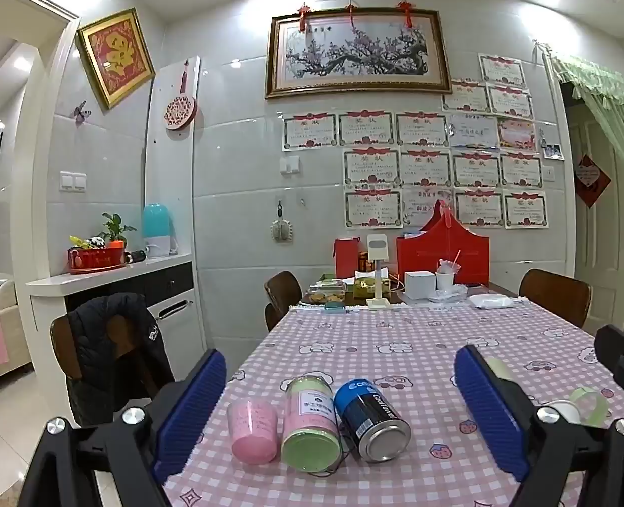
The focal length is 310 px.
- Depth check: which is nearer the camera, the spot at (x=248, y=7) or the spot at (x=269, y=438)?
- the spot at (x=269, y=438)
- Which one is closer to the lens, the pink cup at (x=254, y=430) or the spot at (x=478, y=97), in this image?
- the pink cup at (x=254, y=430)
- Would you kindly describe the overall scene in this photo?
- This is an indoor dining area with a table covered by a checked cloth, where a few cups and cans stand near the front. The pale tiled wall behind holds a framed picture of a blossoming tree and many certificates. Chairs and a small cabinet stand around the table, and dark gripper fingers with blue pads reach in from the sides.
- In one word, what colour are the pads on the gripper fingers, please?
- Blue
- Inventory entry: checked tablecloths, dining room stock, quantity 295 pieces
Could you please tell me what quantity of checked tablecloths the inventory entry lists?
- The entry lists 295 pieces.
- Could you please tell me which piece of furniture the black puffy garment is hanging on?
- On a brown-backed chair
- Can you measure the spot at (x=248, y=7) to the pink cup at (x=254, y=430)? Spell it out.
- eighty-five inches
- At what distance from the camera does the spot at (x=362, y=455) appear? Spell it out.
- twelve inches
